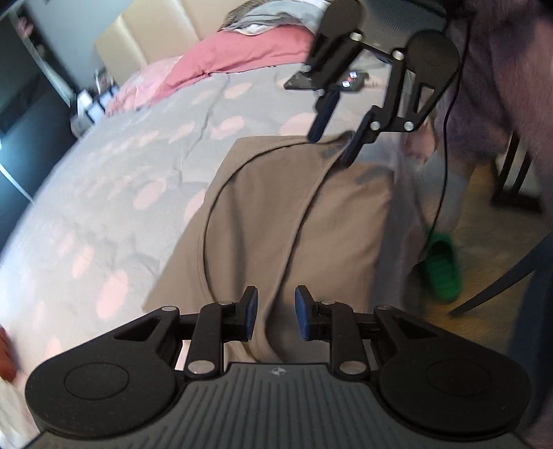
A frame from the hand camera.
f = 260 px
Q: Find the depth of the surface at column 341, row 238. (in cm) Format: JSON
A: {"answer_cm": 20.3}
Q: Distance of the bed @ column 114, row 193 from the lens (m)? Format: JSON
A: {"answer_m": 0.444}
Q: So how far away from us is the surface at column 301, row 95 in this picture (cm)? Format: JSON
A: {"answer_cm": 40.0}
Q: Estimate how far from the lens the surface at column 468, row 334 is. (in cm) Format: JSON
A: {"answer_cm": 49.1}
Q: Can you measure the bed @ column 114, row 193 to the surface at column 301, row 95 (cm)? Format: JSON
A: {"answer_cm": 40.9}
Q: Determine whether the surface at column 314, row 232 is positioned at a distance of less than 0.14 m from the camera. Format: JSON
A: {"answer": false}
